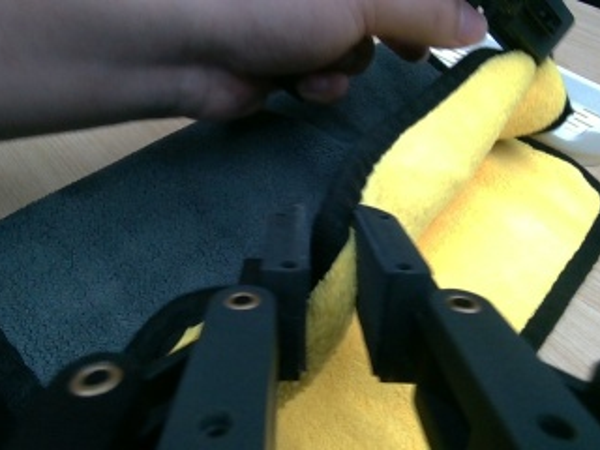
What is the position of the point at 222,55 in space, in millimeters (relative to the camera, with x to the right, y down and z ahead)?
(-27, -60, 143)

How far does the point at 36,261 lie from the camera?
6.22 inches

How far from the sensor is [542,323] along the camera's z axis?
0.568 ft

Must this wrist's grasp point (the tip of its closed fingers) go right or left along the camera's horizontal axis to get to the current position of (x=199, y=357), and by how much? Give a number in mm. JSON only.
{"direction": "left", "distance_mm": 21}

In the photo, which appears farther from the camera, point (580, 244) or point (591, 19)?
point (591, 19)

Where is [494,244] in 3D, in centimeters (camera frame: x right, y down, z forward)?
(9.4, 1.0, 19.8)

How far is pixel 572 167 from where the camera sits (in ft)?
0.777

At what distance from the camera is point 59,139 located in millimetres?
225

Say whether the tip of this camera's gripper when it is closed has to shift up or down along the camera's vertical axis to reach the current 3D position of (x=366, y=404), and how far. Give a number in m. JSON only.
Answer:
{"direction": "down", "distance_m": 0.047}

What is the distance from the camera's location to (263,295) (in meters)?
0.071

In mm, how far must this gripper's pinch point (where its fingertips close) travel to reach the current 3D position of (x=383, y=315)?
39

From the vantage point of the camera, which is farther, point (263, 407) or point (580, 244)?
point (580, 244)

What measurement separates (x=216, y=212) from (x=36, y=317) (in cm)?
8.0

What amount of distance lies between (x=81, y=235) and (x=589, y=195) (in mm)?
258

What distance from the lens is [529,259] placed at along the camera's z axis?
0.195m

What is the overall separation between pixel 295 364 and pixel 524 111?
0.193 metres

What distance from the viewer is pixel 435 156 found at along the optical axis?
148 mm

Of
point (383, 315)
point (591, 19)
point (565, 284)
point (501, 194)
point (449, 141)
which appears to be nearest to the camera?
point (383, 315)

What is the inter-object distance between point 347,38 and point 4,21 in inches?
4.17

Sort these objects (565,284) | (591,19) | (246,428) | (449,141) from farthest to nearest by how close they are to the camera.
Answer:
(591,19), (565,284), (449,141), (246,428)

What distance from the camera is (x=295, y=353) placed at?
78 mm

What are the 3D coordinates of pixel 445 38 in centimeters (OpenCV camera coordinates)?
(6.0, -7.7, 16.9)

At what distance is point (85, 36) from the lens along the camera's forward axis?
11.8 cm

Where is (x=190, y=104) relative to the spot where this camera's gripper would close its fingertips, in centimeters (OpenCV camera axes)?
(-4.9, -5.3, 4.2)

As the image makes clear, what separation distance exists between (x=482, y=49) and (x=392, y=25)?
0.064 m

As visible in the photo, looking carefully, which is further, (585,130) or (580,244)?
(585,130)

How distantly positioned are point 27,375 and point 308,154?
152 millimetres
